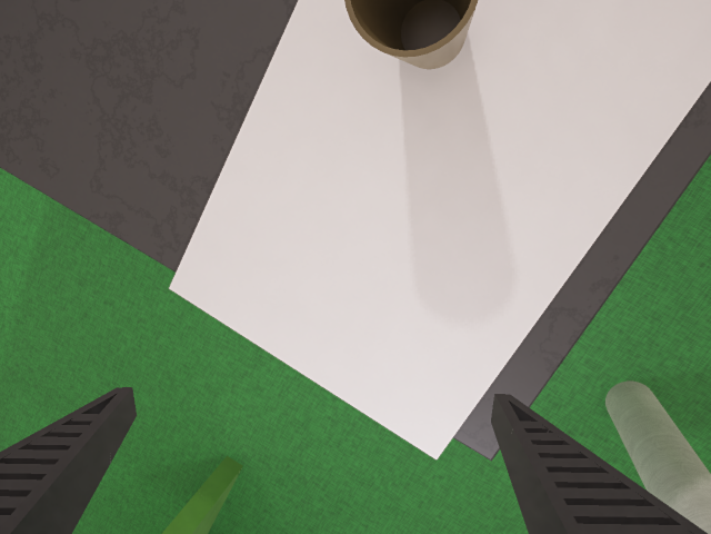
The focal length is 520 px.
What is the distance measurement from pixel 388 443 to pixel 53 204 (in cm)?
96.6

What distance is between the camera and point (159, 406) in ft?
4.24

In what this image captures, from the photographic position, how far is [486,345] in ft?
1.25

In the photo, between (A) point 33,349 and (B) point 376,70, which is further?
(A) point 33,349

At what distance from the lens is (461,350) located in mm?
386

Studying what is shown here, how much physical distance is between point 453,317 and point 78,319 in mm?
1194

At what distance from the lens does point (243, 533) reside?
51.79 inches

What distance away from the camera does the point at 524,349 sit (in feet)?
1.23

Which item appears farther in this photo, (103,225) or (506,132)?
(103,225)

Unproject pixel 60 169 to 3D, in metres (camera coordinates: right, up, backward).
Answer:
(-0.247, 0.081, -0.434)

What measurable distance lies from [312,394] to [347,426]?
10.7 cm

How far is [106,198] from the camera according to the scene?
0.43 metres

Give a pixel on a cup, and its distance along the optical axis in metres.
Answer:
(413, 28), 0.343 metres

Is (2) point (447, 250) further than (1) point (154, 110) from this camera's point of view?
No

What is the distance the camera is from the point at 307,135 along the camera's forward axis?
0.38 metres

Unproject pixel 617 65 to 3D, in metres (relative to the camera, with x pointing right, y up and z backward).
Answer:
(0.163, 0.126, -0.324)

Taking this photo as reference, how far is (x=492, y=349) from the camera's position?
1.247ft

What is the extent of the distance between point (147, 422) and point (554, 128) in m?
1.27
